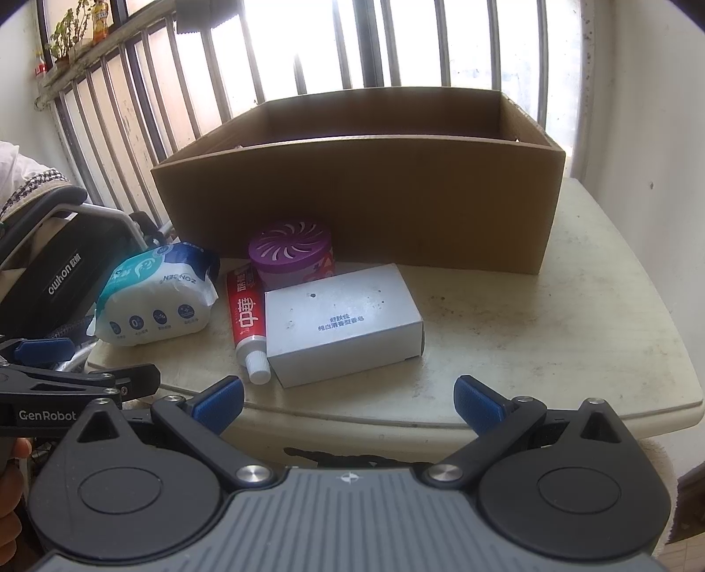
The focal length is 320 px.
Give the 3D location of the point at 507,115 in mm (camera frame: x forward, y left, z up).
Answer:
(334, -200, 232)

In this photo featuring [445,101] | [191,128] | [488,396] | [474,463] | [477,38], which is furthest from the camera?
[191,128]

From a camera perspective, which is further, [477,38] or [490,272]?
[477,38]

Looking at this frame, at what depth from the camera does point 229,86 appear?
70.9 centimetres

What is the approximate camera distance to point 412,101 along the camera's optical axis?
40.0cm

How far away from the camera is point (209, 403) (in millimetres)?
98

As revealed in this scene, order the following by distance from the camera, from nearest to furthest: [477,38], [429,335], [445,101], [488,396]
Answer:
[488,396] < [429,335] < [445,101] < [477,38]

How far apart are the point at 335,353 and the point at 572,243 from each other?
265mm

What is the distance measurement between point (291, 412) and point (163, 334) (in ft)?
0.430

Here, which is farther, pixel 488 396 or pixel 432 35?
pixel 432 35

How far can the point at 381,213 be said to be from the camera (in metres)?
0.247

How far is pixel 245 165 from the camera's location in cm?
24.1

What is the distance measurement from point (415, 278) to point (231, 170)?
17.9 centimetres

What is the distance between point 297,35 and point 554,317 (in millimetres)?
800

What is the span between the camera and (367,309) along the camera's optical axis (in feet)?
0.661

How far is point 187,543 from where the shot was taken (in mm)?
35

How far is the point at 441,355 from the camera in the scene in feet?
0.687

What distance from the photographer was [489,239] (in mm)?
239

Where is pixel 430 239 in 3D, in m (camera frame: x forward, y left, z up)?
(0.253, -0.064, 0.048)

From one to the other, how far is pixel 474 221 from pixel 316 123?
1.113 feet

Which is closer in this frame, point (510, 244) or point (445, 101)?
point (510, 244)

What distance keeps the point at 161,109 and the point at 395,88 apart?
80.4 centimetres

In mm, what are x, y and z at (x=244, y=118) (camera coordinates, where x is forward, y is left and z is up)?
(399, 149, 258)
